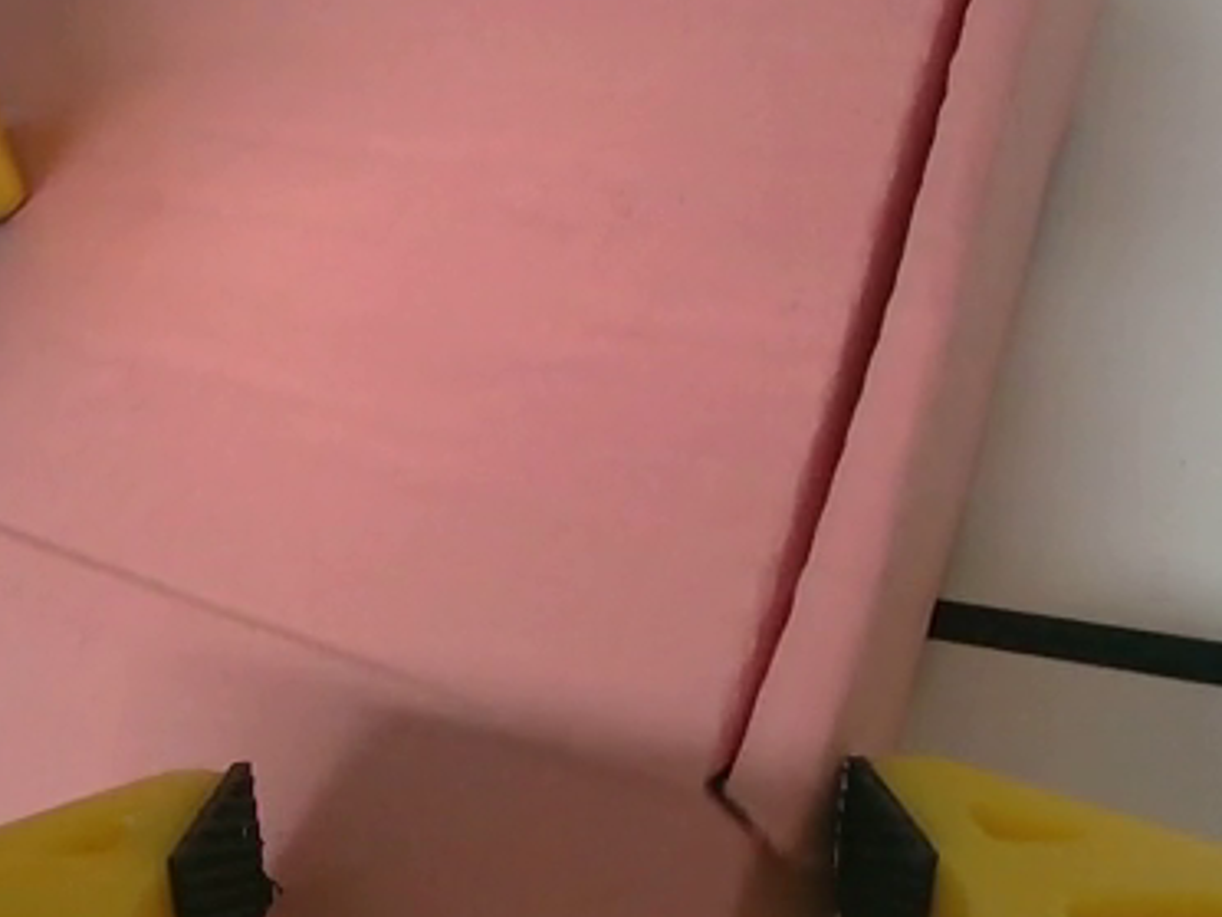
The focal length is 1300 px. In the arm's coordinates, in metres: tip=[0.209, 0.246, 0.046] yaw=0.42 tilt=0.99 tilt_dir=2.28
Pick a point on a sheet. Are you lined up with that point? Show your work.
Sheet: at (418, 244)
Spot straight below the gripper: (547, 834)
Offset right in the picture ≈ -0.009 m
Offset up in the picture ≈ 0.050 m
Picture right, in the arm's axes = (cos(yaw), sin(yaw)) = (cos(0.42), sin(0.42)) = (0.913, 0.408)
Picture up, in the arm's axes = (-sin(yaw), cos(yaw)) = (-0.408, 0.913)
Move = offset right × picture right + offset up × picture up = -0.009 × (0.913, 0.408) + 0.050 × (-0.408, 0.913) = (-0.029, 0.042) m
Goal = tip + move = (0.209, 0.246) + (-0.029, 0.042) = (0.180, 0.288) m
Distance to move = √((-0.029)² + 0.042²) = 0.051 m
Lined up (within 0.02 m)? 0.051 ≥ 0.02, so no
